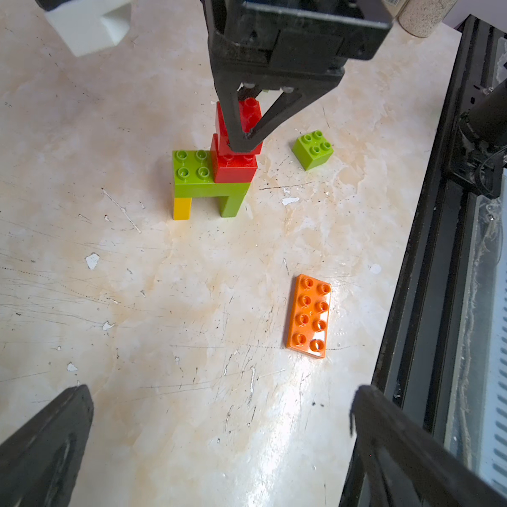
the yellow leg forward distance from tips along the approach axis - 17.6 cm
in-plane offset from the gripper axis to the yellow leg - Left by 3.1 cm, up by 0.6 cm
